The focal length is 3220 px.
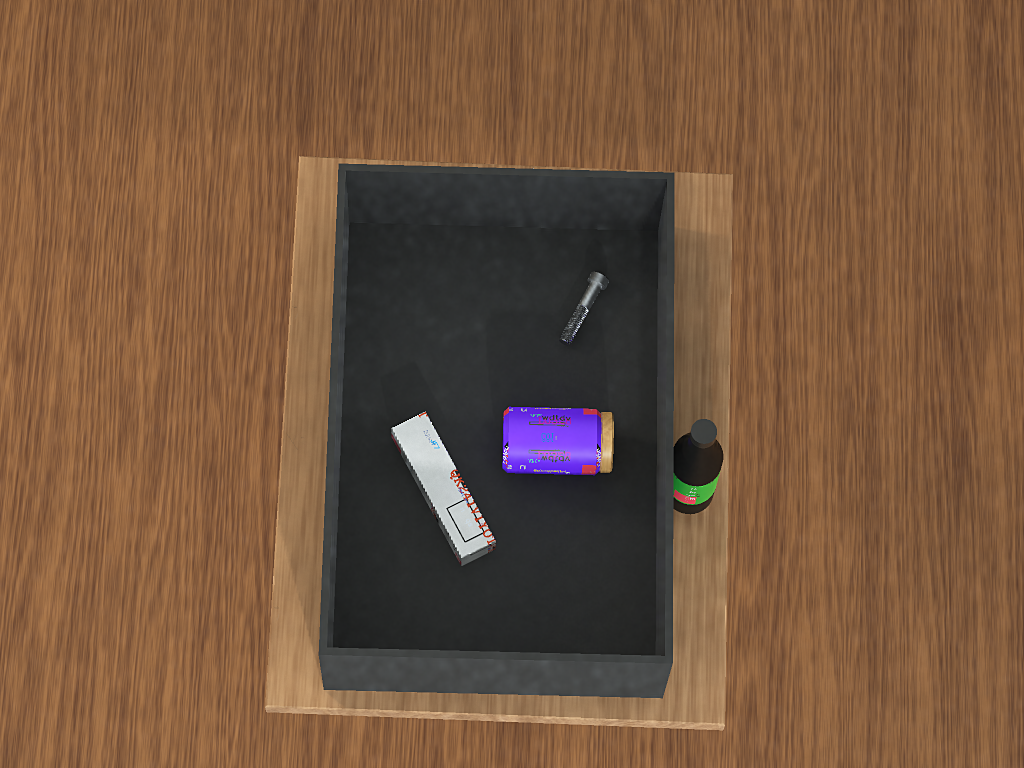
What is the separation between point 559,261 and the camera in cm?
396.6

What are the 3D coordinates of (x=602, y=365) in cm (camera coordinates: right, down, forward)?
(11.0, -2.3, 392.4)

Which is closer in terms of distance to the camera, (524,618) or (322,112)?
(524,618)

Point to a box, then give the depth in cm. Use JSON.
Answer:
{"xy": [443, 488], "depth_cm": 382.9}

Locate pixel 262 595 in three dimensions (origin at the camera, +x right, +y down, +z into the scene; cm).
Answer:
(-35.1, 29.7, 452.1)

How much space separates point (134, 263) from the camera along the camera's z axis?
184.17 inches

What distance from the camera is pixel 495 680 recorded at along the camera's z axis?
3.727 metres

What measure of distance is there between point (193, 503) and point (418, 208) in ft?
2.674

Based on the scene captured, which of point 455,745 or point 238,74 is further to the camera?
point 238,74

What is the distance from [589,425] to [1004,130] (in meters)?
1.230

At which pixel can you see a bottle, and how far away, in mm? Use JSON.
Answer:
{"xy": [696, 468], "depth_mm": 3720}

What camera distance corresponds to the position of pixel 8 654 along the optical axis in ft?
14.718

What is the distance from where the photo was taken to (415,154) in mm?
4743

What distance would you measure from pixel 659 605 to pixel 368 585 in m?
0.350

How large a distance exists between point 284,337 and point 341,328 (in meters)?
0.840

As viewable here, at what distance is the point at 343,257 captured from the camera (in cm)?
382.1

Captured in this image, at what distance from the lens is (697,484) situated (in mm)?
3753

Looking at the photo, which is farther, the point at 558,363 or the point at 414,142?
the point at 414,142

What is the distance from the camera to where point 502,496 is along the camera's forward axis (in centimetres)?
386.7
